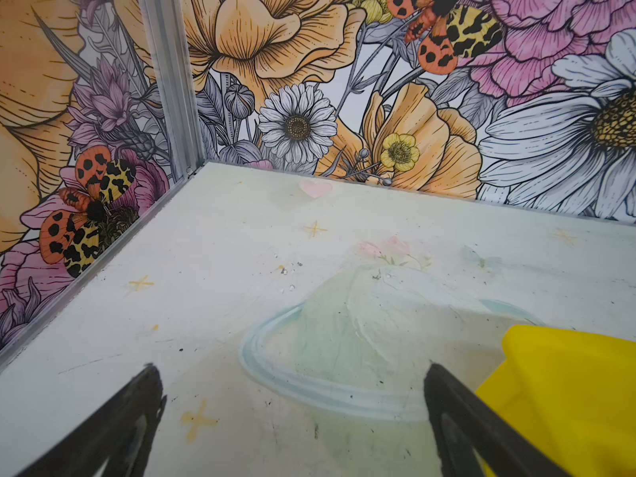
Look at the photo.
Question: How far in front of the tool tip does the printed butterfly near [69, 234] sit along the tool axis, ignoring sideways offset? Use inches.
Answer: About 8.3 in along the axis.

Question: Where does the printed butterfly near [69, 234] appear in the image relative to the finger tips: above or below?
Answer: In the image, the printed butterfly near [69, 234] is above the finger tips.

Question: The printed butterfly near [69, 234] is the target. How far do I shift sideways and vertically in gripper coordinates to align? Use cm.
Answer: You'd move 25.1 cm to the left and 5.1 cm down.

